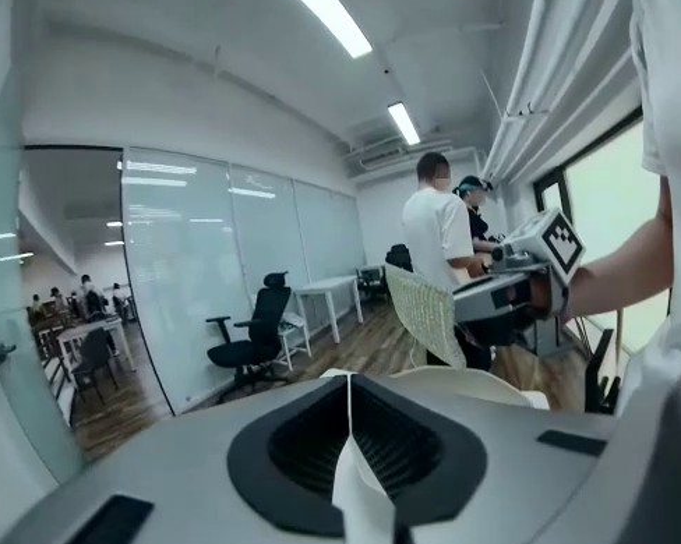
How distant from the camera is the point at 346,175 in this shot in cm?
467.9

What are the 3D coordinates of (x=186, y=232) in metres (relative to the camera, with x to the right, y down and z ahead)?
(-1.516, -0.388, 1.783)

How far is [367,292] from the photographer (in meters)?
4.264

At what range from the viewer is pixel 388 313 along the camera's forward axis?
11.721 feet

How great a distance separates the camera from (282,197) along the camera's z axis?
2.950 metres

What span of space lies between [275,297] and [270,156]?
205.7 cm

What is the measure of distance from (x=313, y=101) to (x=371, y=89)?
90.9 centimetres

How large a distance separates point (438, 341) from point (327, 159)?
4.513 meters

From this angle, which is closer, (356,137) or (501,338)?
(501,338)

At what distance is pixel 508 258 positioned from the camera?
21.3 cm

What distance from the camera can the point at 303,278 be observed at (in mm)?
3191

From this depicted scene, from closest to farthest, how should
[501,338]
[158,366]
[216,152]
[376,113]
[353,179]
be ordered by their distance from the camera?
[501,338] → [158,366] → [216,152] → [376,113] → [353,179]

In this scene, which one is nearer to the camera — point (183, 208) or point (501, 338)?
point (501, 338)

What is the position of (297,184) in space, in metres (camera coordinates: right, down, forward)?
(-0.700, -1.429, 3.250)

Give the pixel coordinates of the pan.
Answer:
(490,384)

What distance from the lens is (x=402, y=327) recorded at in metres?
2.874

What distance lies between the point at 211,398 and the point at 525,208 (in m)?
4.945

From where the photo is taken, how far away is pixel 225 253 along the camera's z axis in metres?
2.148
